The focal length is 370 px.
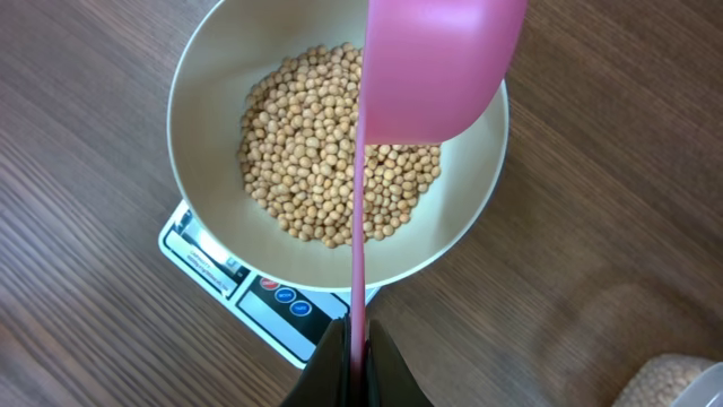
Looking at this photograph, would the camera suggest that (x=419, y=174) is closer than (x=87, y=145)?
Yes

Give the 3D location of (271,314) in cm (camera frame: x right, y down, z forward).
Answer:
(-6.2, 8.0, 26.2)

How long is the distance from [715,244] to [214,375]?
0.381 m

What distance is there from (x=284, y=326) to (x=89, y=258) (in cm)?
17.1

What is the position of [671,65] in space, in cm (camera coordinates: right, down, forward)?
(23.1, -10.2, 26.7)

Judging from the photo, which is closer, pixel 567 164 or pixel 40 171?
pixel 567 164

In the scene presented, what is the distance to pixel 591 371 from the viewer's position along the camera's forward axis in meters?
0.261

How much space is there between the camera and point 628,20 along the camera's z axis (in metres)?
0.271

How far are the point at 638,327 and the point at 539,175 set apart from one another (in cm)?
12.9

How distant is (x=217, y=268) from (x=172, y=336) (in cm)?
7.2

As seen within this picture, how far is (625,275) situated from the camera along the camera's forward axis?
26.2 centimetres

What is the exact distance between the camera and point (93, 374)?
0.940ft

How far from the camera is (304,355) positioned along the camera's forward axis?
260mm

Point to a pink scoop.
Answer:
[435, 68]

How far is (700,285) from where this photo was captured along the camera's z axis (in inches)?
10.19

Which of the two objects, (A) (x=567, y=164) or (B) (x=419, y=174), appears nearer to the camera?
(B) (x=419, y=174)

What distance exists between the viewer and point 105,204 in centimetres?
29.2

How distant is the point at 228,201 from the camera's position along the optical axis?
0.681ft
